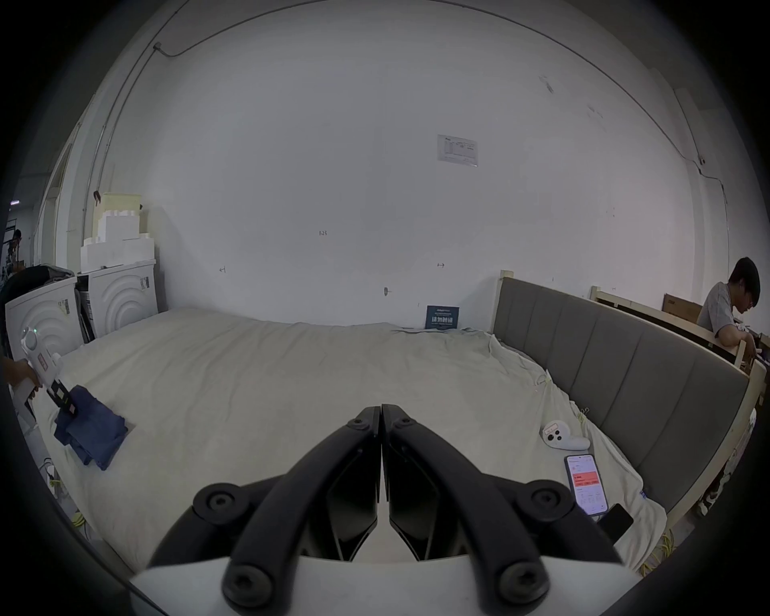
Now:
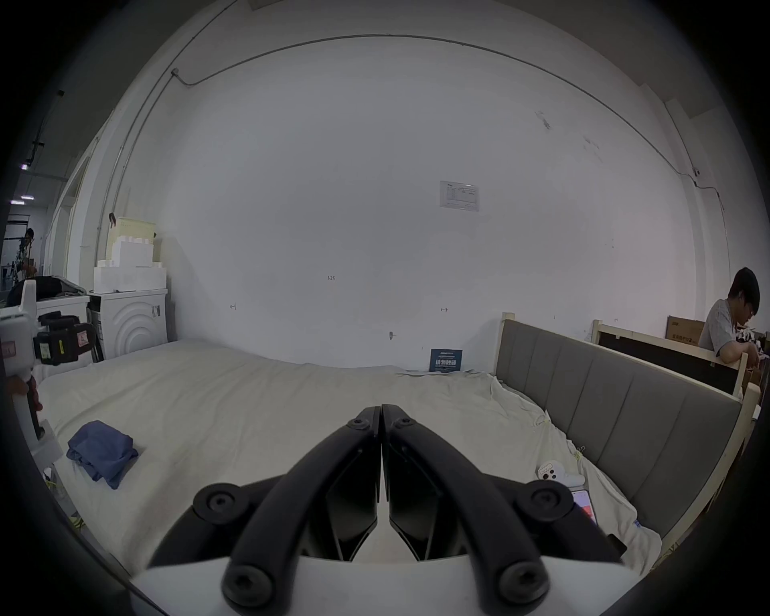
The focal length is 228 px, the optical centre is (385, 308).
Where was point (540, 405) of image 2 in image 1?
[541, 364]
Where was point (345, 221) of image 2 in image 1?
[337, 174]
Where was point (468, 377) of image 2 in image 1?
[465, 335]
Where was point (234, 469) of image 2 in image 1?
[224, 432]
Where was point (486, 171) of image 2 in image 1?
[485, 128]
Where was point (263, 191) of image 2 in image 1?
[251, 150]
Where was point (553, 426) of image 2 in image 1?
[555, 386]
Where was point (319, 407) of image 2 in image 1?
[312, 365]
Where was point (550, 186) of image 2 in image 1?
[551, 148]
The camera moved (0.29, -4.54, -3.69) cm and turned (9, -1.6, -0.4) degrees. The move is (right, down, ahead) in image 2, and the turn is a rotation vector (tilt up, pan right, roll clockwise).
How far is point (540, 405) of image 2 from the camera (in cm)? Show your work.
Match in image 1: (541, 364)
Lens distortion: too large to triangulate
Depth ≈ 64.4 cm
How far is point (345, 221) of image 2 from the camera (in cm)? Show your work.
Match in image 1: (337, 174)
Lens distortion: too large to triangulate
Depth ≈ 115.1 cm
